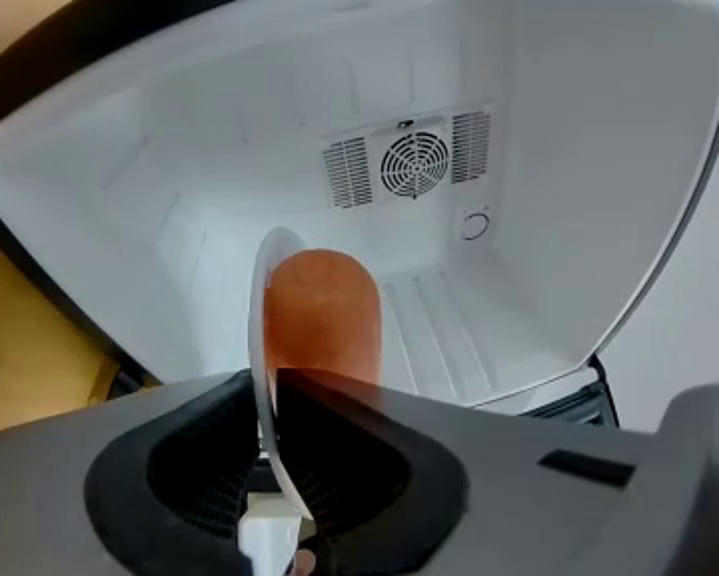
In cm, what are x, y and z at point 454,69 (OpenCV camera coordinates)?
(11.2, -21.6, 26.8)

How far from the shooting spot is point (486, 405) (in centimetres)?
35.0

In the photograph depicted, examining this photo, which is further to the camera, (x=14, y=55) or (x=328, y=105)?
(x=328, y=105)

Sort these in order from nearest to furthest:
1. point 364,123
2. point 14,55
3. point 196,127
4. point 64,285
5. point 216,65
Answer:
point 14,55
point 64,285
point 216,65
point 196,127
point 364,123

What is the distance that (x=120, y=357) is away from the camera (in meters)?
0.177

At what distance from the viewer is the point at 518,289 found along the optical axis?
43.3cm

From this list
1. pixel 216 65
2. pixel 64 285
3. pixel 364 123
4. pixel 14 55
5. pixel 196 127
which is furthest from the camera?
pixel 364 123

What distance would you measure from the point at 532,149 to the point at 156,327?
423 mm

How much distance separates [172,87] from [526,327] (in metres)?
0.494

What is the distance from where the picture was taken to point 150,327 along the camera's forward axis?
0.190 metres

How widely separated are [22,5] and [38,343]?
0.274 meters

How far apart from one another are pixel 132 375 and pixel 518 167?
18.49 inches

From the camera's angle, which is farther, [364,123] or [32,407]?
[364,123]

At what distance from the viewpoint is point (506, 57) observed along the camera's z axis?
0.881 feet

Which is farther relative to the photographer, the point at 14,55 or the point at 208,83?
the point at 208,83

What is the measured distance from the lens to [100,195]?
134 millimetres

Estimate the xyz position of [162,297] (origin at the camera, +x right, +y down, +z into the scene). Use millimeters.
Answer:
(-153, 13, 207)

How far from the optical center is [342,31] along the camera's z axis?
216 millimetres

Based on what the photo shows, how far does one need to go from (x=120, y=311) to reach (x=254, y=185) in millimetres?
215

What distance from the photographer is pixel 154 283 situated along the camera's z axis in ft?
0.643

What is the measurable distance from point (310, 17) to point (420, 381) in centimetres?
36.9

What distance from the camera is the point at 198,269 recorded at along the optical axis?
0.901 ft

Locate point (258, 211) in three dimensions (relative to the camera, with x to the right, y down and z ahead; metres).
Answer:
(-0.121, -0.093, 0.346)
